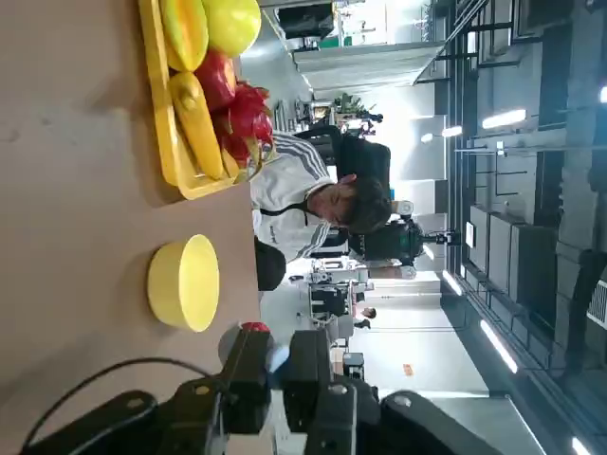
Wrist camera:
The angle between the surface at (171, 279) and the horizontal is 75 degrees.
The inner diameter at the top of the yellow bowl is 0.112 m.
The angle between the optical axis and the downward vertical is 82 degrees.
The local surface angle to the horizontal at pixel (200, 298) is 66 degrees.
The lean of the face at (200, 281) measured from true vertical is 25 degrees.
